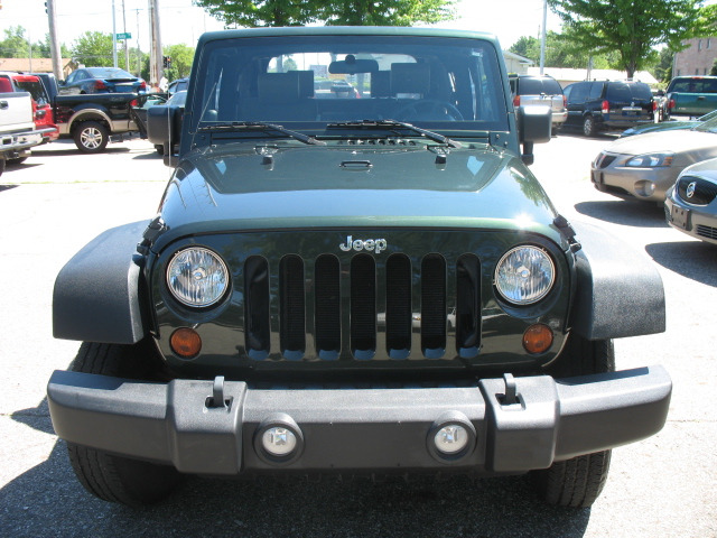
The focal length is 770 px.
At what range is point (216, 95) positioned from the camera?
3.89 m

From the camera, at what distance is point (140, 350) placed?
281 cm

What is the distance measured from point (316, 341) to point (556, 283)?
811 mm

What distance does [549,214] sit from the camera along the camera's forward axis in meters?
2.68

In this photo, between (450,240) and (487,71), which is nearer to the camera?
(450,240)

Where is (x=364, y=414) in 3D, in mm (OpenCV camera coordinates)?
(18, 426, 2256)

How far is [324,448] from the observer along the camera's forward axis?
227 cm

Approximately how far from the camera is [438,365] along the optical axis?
2.55 m

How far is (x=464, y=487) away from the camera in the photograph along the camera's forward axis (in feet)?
10.6

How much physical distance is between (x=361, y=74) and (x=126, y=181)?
950cm

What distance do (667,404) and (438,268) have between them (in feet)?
2.82

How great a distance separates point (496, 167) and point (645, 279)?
87 centimetres

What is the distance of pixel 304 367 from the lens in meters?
2.53

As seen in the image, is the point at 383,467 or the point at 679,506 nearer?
the point at 383,467

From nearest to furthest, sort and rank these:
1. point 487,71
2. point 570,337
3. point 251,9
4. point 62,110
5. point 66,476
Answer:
1. point 570,337
2. point 66,476
3. point 487,71
4. point 62,110
5. point 251,9

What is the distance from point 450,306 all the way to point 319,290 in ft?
1.41

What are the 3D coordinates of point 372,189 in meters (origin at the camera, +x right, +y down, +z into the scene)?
(0.05, -0.28, 2.72)

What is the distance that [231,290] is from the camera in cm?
248

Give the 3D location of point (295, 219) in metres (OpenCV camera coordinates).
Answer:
(-0.20, -0.16, 2.46)

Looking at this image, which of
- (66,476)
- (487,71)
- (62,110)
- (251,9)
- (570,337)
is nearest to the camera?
(570,337)

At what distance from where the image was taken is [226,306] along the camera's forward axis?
248cm

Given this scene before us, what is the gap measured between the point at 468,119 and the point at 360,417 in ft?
6.75
